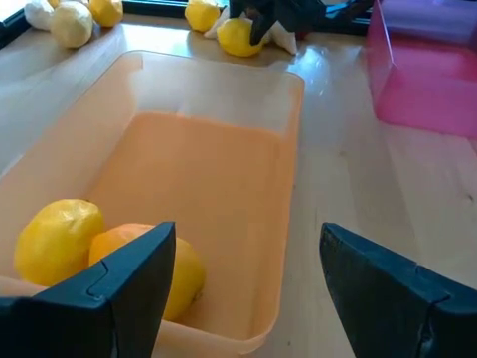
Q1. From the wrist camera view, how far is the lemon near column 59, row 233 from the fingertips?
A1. 14.0 cm

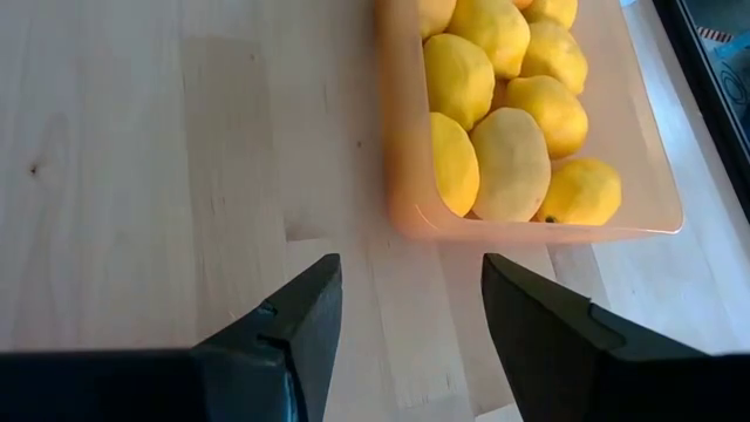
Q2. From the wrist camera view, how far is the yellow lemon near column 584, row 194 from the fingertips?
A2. 19.5 cm

